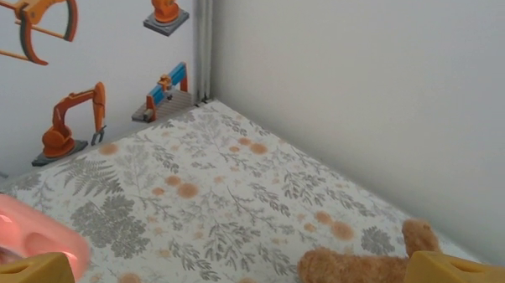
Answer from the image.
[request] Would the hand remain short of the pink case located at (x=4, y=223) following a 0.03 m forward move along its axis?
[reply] yep
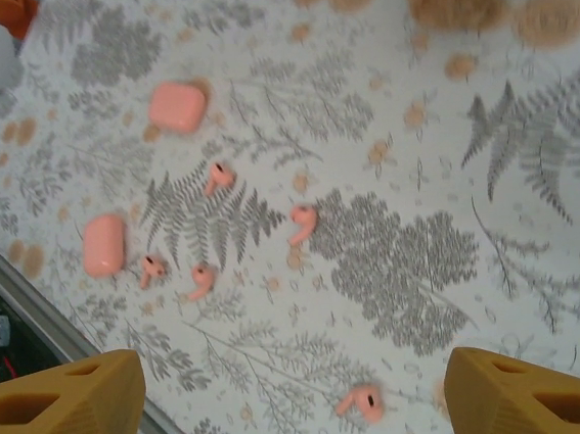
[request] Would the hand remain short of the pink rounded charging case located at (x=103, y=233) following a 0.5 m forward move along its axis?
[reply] nope
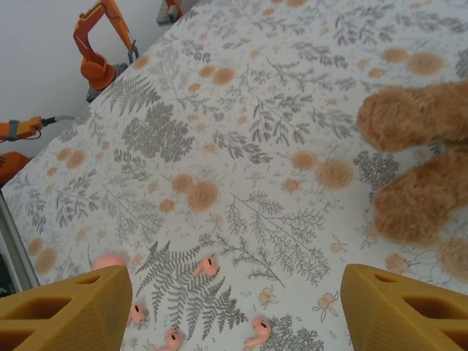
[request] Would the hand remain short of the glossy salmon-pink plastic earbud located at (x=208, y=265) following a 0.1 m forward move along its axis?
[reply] yep
